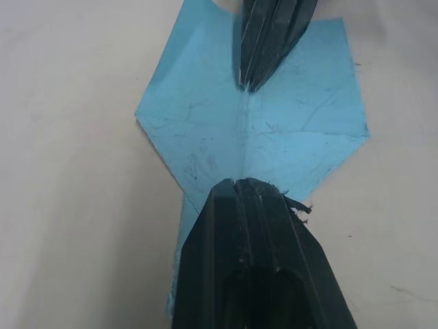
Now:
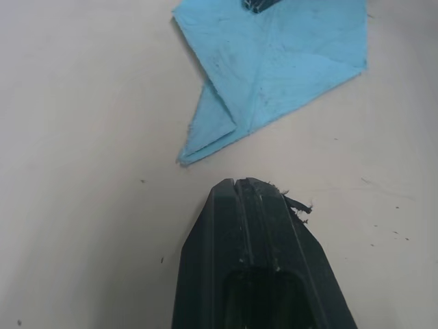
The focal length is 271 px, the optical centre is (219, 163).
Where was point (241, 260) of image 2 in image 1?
on the gripper
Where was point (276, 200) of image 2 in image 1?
on the gripper
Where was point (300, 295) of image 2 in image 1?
on the gripper
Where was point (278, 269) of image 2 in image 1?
on the gripper
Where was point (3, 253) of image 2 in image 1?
out of view
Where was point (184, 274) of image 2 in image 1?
on the gripper
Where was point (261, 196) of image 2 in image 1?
on the gripper
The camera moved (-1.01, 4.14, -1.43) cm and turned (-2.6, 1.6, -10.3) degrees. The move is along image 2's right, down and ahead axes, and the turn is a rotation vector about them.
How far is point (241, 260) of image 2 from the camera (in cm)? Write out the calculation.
Match in image 1: it moves with the camera, so can't triangulate
Depth ~ 5.7 cm
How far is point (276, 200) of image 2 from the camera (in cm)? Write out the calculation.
Match in image 1: it moves with the camera, so can't triangulate
Depth ~ 7.1 cm
